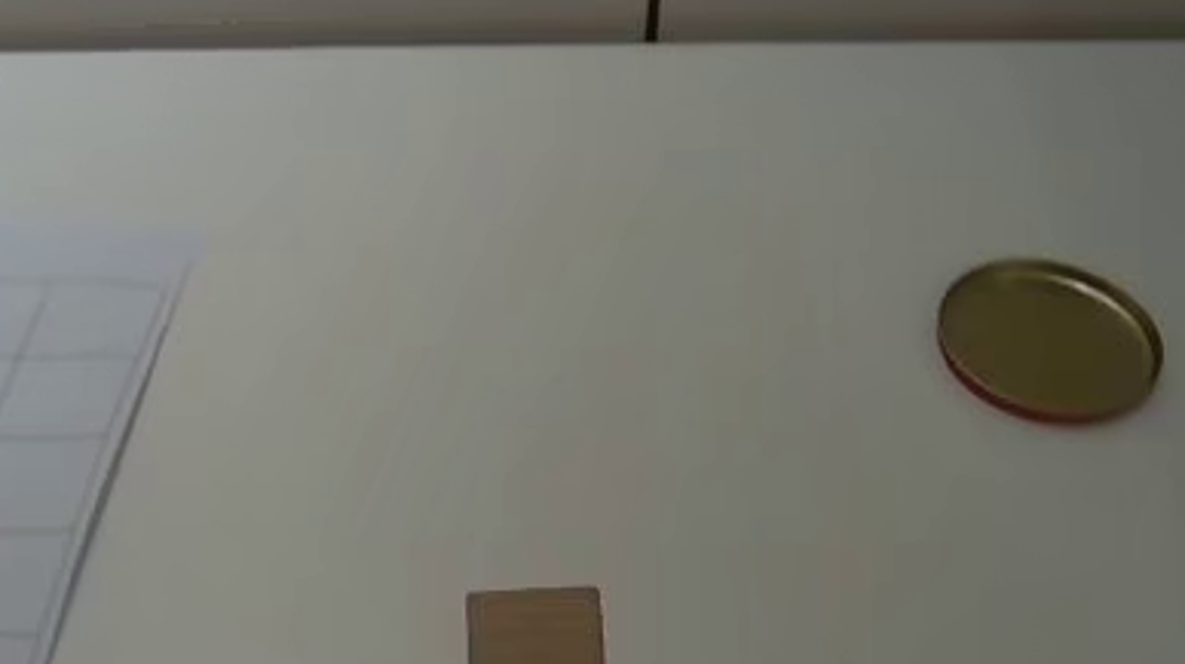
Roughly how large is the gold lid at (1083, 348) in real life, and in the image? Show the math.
True span ≈ 6.3 cm
Edges: (937, 319), (1163, 364)
Span in pixels = sqrt((1163 - 937)^2 + (364 - 319)^2) = 230 px
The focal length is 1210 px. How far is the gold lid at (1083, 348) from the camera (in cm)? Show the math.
Depth = focal length * true span / span in pixels = 1210 * 6.3 / 230 = 33.1 cm
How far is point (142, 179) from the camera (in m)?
0.39
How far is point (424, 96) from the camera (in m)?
0.41
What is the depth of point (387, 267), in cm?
36.9
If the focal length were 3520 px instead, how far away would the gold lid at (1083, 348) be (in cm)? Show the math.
Depth = focal length * true span / span in pixels = 3520 * 6.3 / 230 = 96.4 cm
